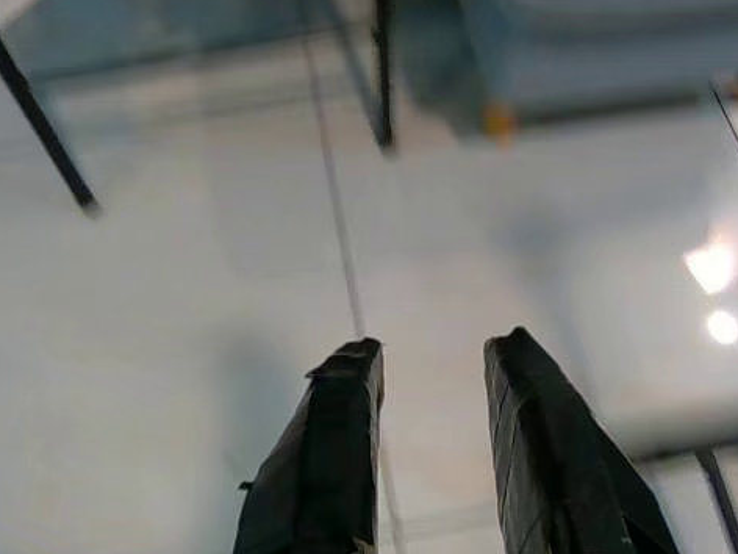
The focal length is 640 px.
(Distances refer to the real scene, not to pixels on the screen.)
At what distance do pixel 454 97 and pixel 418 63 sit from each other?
77 mm

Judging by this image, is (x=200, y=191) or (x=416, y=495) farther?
(x=200, y=191)

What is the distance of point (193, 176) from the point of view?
834 millimetres

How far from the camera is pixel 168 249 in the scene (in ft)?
2.62

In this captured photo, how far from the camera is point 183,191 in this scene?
0.83 meters

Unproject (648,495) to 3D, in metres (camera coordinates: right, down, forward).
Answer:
(0.031, 0.024, 0.069)

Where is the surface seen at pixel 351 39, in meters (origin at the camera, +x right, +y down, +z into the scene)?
(-0.025, -0.343, 0.915)

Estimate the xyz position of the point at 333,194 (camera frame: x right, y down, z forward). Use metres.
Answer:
(-0.045, -0.107, 0.823)

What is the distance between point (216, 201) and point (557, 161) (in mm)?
451

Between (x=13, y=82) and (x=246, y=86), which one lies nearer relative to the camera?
(x=13, y=82)

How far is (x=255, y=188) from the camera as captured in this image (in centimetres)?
82.7

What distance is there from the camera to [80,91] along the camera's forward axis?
889 millimetres

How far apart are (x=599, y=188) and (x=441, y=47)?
0.30m

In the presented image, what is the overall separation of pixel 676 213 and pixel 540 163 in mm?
183

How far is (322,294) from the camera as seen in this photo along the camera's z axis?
0.77 m

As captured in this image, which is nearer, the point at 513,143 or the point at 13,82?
the point at 13,82

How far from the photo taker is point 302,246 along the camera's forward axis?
796 mm

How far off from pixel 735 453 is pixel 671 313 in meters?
0.17

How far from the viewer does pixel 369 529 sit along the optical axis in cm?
6.8

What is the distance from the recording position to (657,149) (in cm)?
83.5

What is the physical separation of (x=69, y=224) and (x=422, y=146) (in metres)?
0.47
